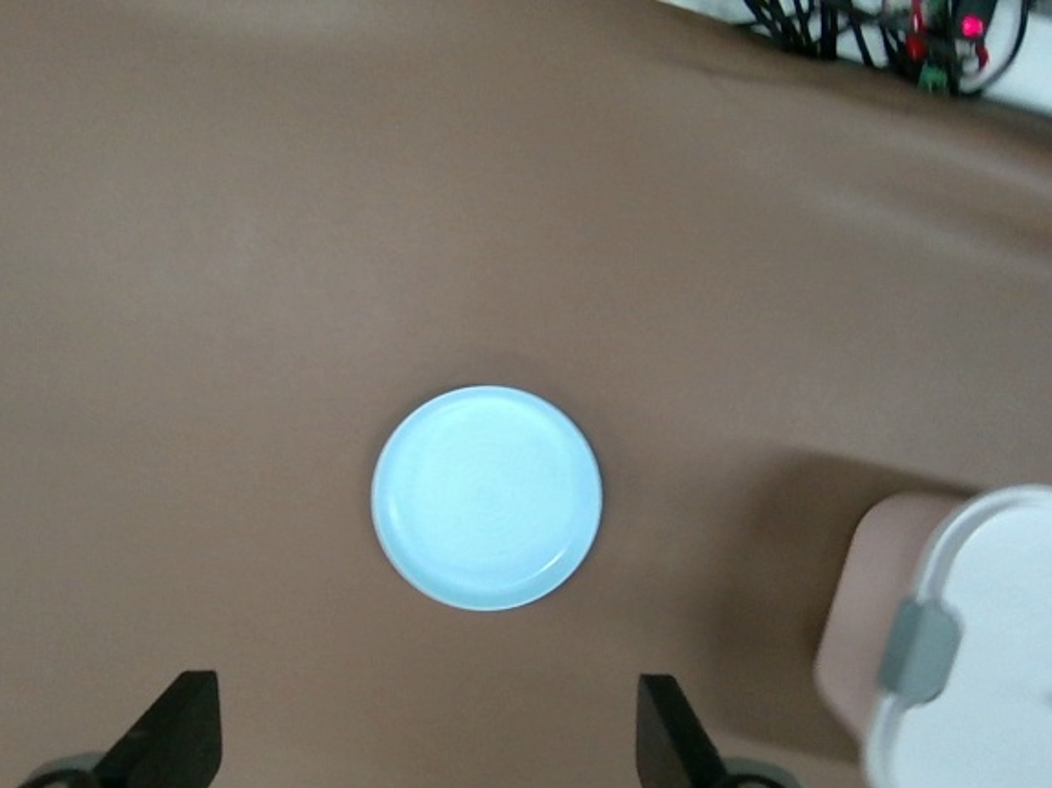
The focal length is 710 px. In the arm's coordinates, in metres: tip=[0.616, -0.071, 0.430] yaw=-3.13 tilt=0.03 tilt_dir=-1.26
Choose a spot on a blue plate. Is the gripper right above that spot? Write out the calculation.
Blue plate: pixel (489, 476)
Where the gripper would land: (465, 489)
Offset right in the image ≈ 0.021 m
Offset up in the image ≈ 0.011 m
Image right, in the arm's axes = (cos(yaw), sin(yaw)) = (cos(-3.13), sin(-3.13)) = (-1.000, -0.012)
Image up, in the arm's axes = (-sin(yaw), cos(yaw)) = (0.012, -1.000)
Move = offset right × image right + offset up × image up = 0.021 × (-1.000, -0.012) + 0.011 × (0.012, -1.000) = (-0.021, -0.011) m
Goal = tip + move = (0.616, -0.071) + (-0.021, -0.011) = (0.595, -0.082) m
Distance to move = √((-0.021)² + (-0.011)²) = 0.024 m
Lined up (within 0.02 m)? 0.024 ≥ 0.02, so no
